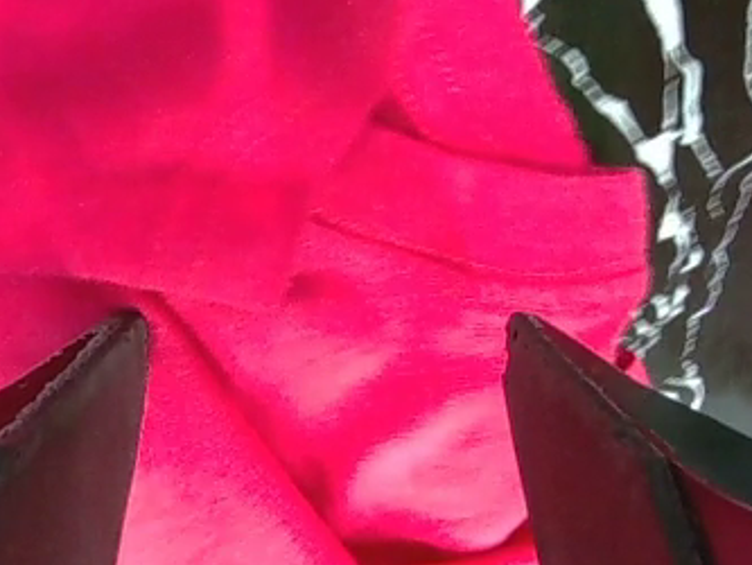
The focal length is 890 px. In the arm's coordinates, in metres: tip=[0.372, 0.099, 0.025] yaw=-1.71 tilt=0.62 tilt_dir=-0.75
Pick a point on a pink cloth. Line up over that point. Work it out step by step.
Pink cloth: at (37, 3)
Where the gripper would land: (299, 313)
Offset right in the picture ~ -0.038 m
Offset up in the picture ~ 0.055 m
Picture right, in the arm's axes = (cos(yaw), sin(yaw)) = (cos(-1.71), sin(-1.71)) = (-0.139, -0.990)
Picture up, in the arm's axes = (-sin(yaw), cos(yaw)) = (0.990, -0.139)
Move = offset right * picture right + offset up * picture up = -0.038 * (-0.139, -0.990) + 0.055 * (0.990, -0.139) = (0.060, 0.030) m
New position = tip + move = (0.372, 0.099) + (0.060, 0.030) = (0.432, 0.129) m
Distance to move = sqrt(0.060**2 + 0.030**2) = 0.067 m
Lined up before the move (within 0.02 m)? 0.067 >= 0.02, so no
